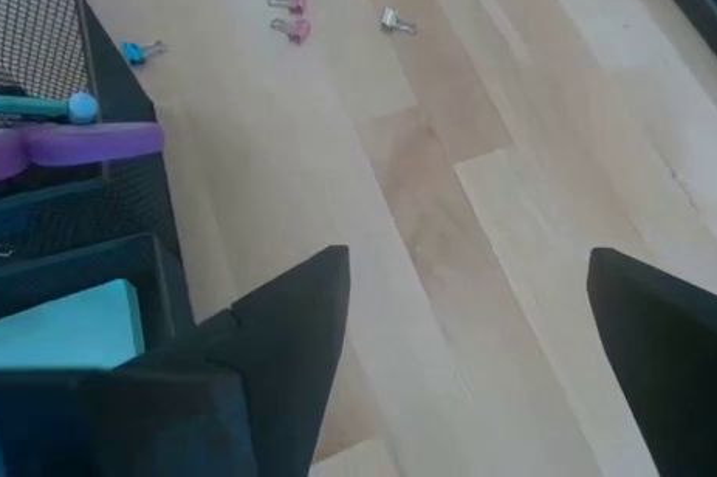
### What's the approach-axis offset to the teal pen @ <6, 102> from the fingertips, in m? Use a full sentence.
The along-axis distance from the fingertips to the teal pen @ <6, 102> works out to 0.099 m.

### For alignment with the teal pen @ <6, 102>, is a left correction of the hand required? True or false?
True

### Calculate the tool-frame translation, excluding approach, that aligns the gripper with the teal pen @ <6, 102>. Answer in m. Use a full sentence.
It's 0.174 m left and 0.021 m up in the gripper's frame.

